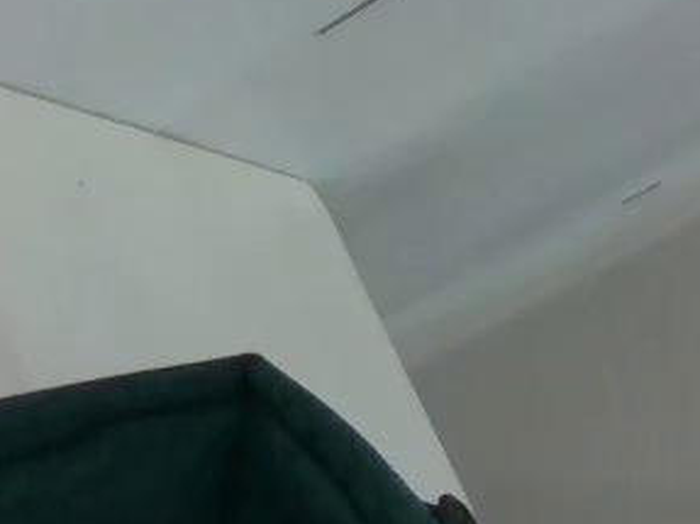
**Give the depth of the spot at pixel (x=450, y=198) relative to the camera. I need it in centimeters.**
110.6 centimeters

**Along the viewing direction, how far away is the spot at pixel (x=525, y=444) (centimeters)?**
154.2 centimeters

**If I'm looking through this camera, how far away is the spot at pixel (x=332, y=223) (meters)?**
1.051 meters

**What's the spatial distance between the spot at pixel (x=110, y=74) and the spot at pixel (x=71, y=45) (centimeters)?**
4.5 centimeters

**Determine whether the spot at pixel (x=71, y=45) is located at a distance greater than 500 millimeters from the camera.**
yes

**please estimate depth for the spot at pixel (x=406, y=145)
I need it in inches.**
37.4 inches

